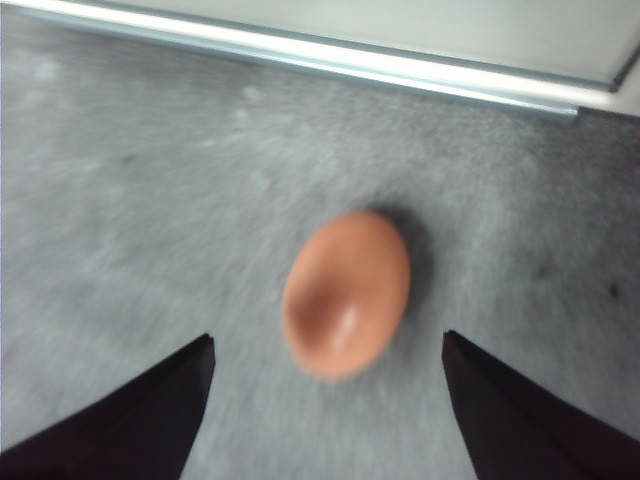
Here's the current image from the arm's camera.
gap between jaw tips and the egg (meters)? Round it. Leave out the unit. Answer: 0.03
